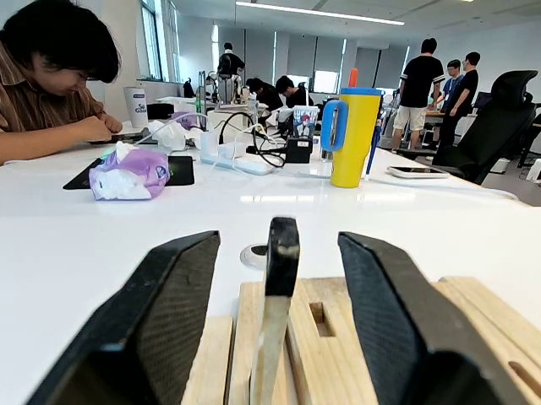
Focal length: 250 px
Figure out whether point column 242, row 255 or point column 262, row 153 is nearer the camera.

point column 242, row 255

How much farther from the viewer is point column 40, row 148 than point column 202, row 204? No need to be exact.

20 cm

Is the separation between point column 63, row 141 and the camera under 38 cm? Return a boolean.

false

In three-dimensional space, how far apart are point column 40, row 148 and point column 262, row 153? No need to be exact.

59 cm

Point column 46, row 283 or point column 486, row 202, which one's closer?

point column 46, row 283

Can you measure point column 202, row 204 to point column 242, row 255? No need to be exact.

19 cm

